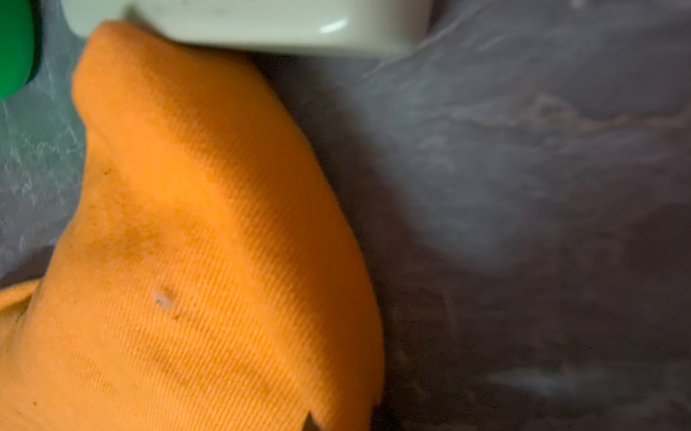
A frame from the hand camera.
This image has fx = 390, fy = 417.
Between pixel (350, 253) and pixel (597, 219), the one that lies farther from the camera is pixel (350, 253).
